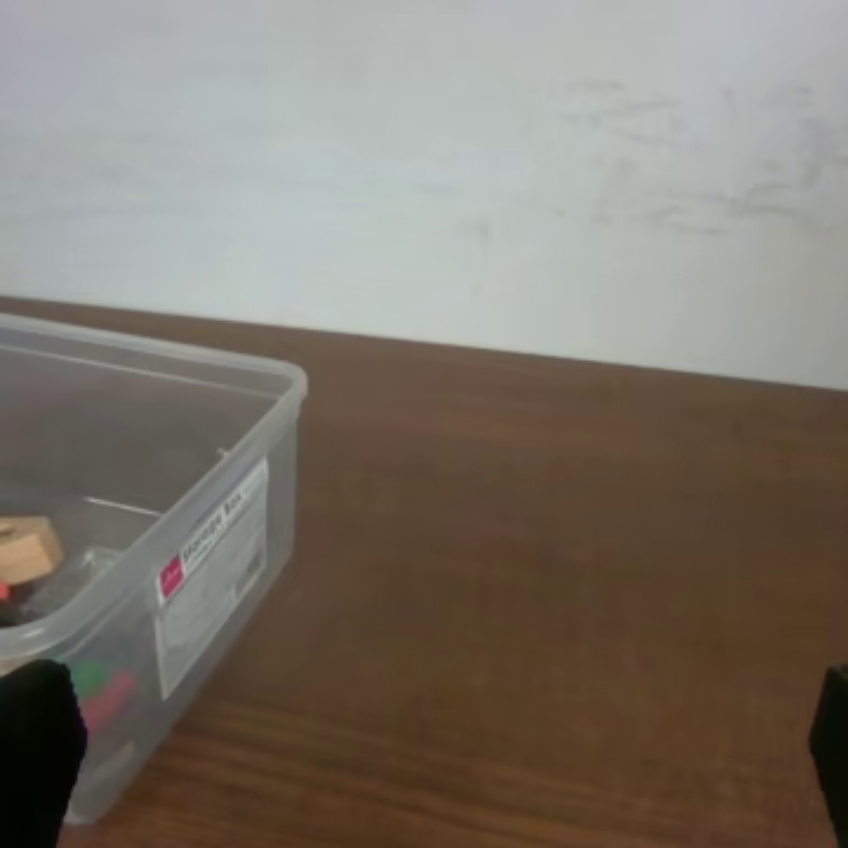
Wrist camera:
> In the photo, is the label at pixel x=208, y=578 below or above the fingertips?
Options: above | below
above
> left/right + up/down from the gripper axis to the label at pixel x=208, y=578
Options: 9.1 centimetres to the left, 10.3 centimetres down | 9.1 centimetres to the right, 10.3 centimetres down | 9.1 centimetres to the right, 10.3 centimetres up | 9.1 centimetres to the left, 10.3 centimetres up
9.1 centimetres to the left, 10.3 centimetres down
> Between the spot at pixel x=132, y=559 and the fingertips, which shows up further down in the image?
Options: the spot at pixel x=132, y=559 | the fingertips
the fingertips
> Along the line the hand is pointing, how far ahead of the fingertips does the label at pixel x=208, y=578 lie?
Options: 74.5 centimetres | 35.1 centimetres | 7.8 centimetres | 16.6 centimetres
16.6 centimetres
